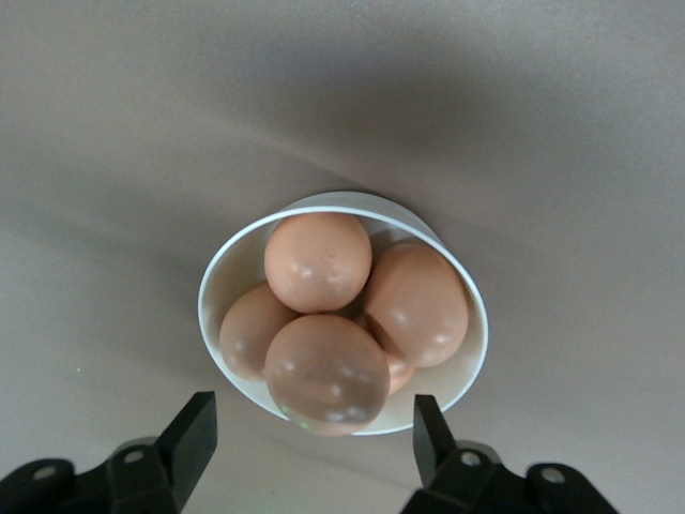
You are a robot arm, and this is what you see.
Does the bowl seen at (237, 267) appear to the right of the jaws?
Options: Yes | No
No
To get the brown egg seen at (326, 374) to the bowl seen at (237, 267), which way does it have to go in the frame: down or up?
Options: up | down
up
